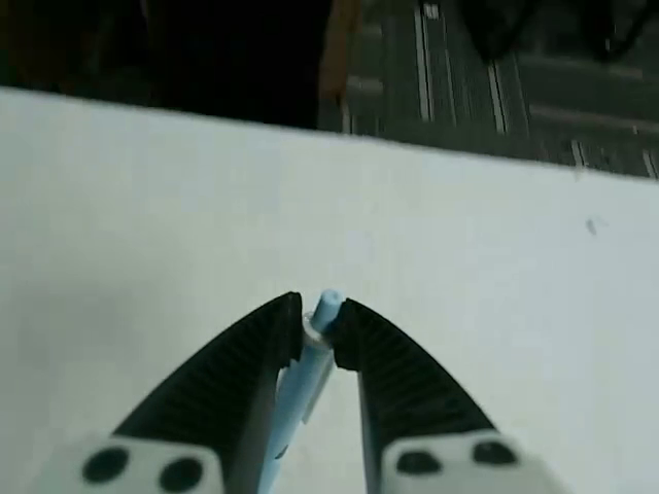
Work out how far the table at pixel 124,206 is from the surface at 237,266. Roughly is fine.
10 centimeters
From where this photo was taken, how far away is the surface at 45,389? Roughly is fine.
29 centimeters
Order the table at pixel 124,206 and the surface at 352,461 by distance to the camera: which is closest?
the surface at 352,461
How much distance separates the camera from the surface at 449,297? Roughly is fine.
36 centimeters
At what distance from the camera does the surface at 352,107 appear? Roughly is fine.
144 centimeters
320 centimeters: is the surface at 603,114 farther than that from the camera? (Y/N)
N
